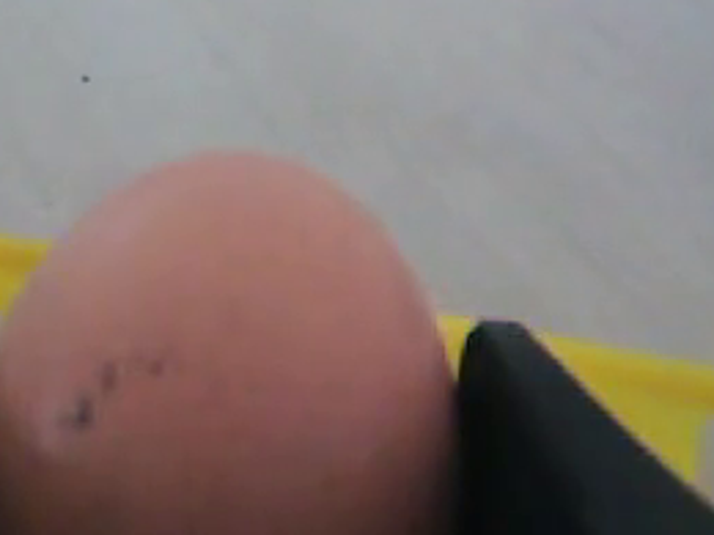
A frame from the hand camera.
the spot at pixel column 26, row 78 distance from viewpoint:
26.6cm
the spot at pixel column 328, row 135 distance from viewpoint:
24.2cm
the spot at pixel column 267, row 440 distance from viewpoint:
9.6cm
